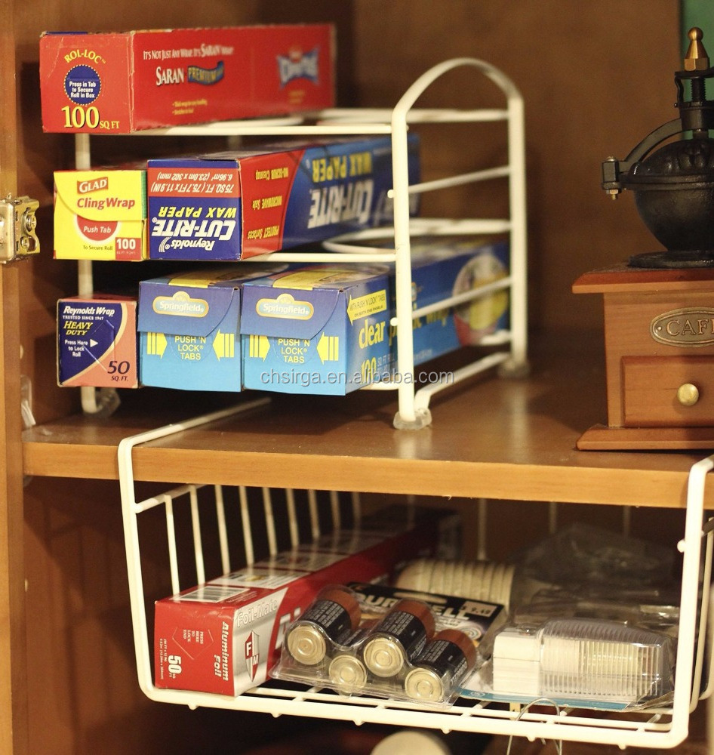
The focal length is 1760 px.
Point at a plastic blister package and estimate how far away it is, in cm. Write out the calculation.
Pixel: (387, 642)
Edges: (283, 646), (500, 619)
Apparent span = sqrt((500 - 283)**2 + (646 - 619)**2) = 219 px
True span ~ 12.0 cm
Depth = focal length * true span / apparent span = 1760 * 12.0 / 219 = 96.4 cm
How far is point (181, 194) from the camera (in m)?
0.949
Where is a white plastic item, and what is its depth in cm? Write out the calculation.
Pixel: (583, 662)
Edges: (493, 657), (672, 665)
Apparent span = sqrt((672 - 493)**2 + (665 - 657)**2) = 179 px
True span ~ 9.6 cm
Depth = focal length * true span / apparent span = 1760 * 9.6 / 179 = 94.4 cm
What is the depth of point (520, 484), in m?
0.907
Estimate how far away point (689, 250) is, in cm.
94.0
